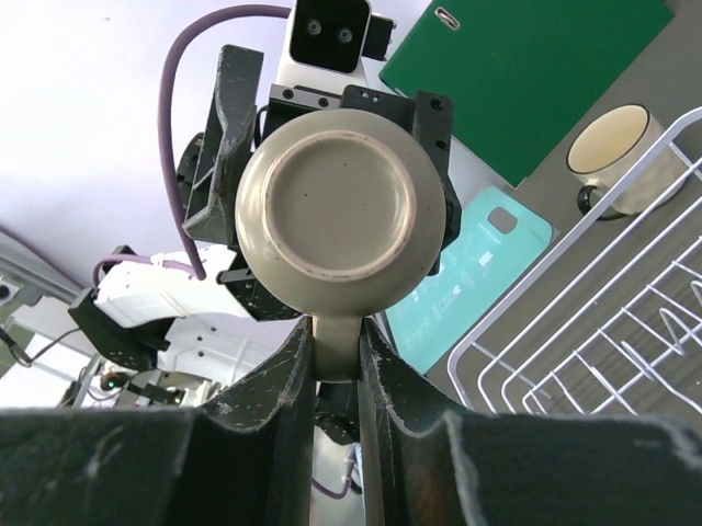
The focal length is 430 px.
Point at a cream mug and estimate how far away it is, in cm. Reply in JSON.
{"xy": [342, 205], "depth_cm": 11.3}
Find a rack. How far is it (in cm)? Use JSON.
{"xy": [612, 373], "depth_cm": 39.8}
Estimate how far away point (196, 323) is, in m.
0.520
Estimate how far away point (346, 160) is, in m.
0.111
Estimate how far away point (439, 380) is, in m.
0.598
